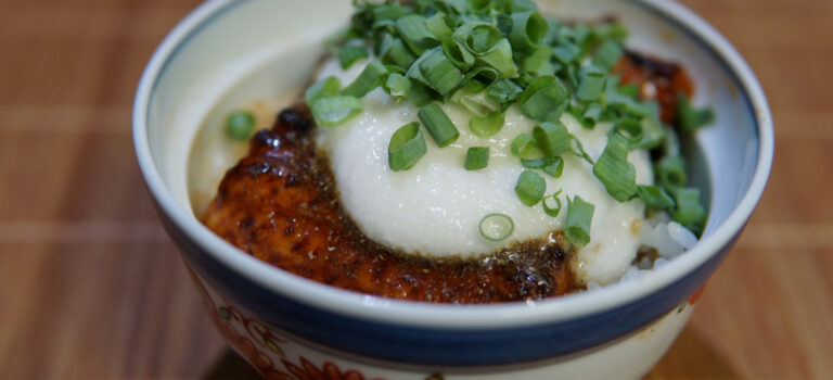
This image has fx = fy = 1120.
depth from camera for the grilled eel fillet
(in m) Format: JSON Answer: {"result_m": 0.213}
